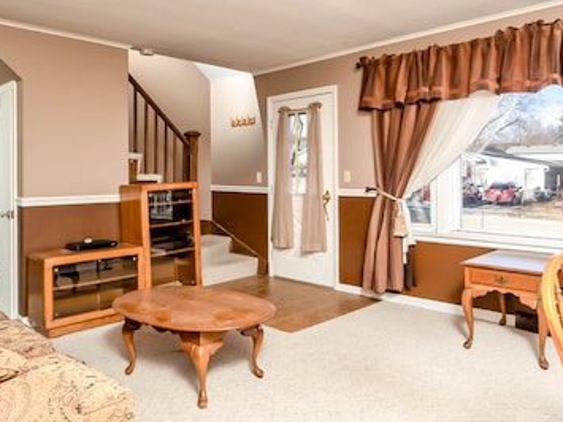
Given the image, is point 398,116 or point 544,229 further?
point 398,116

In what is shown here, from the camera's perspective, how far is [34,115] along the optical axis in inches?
156

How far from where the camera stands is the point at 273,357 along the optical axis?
3164mm

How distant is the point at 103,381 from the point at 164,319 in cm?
103

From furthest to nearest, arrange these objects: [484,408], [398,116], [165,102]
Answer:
[165,102] → [398,116] → [484,408]

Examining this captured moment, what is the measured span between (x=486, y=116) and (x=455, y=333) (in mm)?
1647

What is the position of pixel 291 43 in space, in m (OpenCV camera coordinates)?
(0.10, -1.54, 4.32)

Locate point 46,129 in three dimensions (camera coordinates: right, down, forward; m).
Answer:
(-1.87, -0.67, 4.02)

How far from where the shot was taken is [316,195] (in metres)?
4.92

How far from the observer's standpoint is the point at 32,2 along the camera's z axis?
3.34m

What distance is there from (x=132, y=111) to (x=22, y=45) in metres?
1.94

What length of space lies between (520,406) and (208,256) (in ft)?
12.2

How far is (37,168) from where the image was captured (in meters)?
4.01

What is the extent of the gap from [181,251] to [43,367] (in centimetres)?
309

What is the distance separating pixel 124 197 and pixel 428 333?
111 inches

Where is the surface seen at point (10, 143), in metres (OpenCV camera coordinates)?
(-2.18, -0.56, 4.10)

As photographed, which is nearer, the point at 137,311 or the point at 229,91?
the point at 137,311

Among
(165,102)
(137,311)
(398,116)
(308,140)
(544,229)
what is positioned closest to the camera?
(137,311)

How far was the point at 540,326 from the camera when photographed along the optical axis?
2.89 m

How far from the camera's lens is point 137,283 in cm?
420

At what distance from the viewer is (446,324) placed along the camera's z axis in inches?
146

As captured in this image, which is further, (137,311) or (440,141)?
(440,141)

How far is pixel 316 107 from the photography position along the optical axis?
485 centimetres
